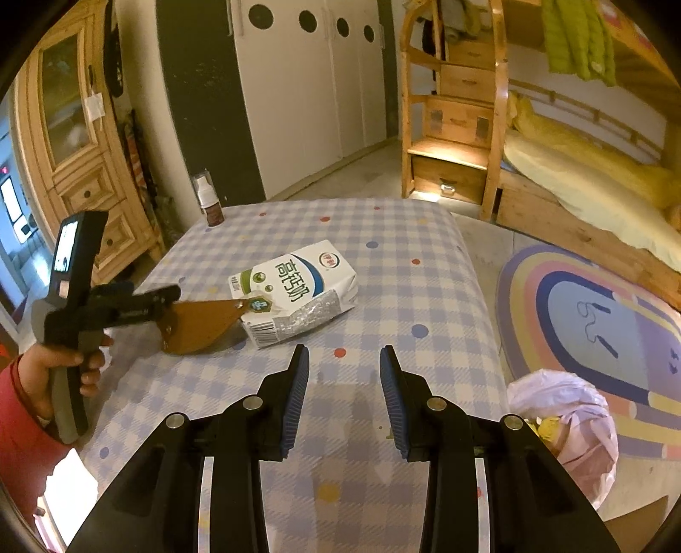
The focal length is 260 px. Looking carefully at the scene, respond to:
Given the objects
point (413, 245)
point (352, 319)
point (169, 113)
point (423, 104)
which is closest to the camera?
point (352, 319)

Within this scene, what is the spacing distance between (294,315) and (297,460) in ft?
0.370

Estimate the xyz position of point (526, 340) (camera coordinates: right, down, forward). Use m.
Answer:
(0.554, 0.155, 0.646)

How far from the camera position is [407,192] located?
1342 mm

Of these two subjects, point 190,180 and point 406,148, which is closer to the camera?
point 190,180

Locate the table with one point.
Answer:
(454, 361)

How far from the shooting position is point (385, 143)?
2.177m

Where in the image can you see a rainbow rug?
(596, 306)

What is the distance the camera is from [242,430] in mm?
60

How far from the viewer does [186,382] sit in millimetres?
195

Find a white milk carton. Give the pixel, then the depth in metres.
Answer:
[298, 289], 0.225 metres

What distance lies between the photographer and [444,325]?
0.222 meters

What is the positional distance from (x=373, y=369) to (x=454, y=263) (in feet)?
0.548

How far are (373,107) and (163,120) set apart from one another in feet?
5.540

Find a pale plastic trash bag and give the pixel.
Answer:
[566, 421]

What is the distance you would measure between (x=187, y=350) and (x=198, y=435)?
0.167 metres

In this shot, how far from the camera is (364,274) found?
280 mm

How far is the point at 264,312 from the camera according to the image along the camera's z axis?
8.17 inches

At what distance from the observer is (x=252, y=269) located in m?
0.237

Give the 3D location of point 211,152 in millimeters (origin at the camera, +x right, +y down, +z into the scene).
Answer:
(-582, -603, 929)

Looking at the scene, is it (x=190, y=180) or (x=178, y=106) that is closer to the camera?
(x=178, y=106)
